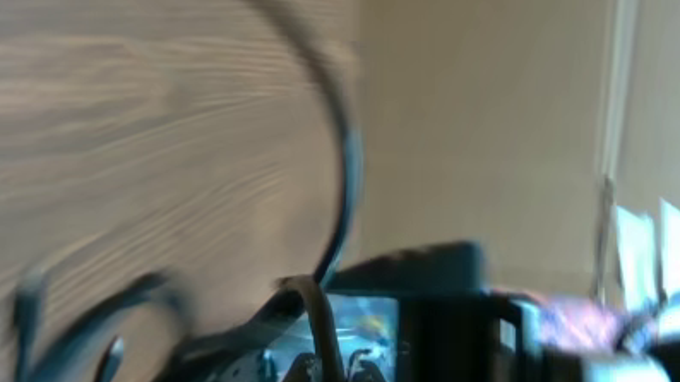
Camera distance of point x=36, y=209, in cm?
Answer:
42 centimetres.
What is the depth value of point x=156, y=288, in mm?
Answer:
555 millimetres.
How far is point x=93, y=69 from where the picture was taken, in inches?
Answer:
18 inches.
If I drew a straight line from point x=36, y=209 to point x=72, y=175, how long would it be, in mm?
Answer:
41 millimetres.
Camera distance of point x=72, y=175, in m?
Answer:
0.45 metres.
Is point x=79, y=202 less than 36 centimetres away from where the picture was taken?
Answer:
No.
